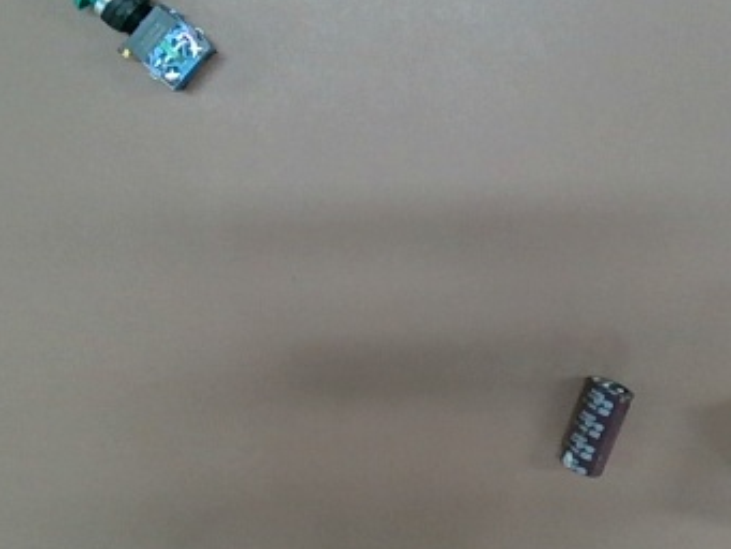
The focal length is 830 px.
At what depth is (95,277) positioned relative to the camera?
545 millimetres

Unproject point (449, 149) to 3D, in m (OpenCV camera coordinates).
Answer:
(0.052, -0.078, 0.520)

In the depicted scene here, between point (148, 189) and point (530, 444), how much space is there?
30.4cm

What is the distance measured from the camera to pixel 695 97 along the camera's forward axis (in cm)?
50.9

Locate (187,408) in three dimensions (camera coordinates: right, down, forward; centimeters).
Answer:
(-12.0, 9.1, 56.2)

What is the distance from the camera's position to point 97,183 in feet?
1.75

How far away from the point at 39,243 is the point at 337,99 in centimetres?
21.3

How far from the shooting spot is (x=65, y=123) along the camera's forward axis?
525 mm

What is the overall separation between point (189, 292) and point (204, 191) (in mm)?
67

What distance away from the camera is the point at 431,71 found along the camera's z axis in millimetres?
511

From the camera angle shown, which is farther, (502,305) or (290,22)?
(502,305)

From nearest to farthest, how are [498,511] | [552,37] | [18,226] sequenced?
1. [552,37]
2. [18,226]
3. [498,511]

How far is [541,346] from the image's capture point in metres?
0.55

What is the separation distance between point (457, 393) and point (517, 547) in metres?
0.12

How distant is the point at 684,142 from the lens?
1.691 feet

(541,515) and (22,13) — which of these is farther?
(541,515)

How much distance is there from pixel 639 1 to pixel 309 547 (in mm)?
422

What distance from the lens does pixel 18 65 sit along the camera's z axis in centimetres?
51.8

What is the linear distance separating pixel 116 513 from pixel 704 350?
41.8cm

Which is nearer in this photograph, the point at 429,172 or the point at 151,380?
the point at 429,172

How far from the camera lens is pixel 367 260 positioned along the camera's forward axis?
1.762 feet

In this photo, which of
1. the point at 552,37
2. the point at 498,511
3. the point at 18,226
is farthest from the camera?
the point at 498,511

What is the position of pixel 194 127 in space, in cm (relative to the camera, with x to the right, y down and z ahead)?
(-10.6, -9.1, 52.3)
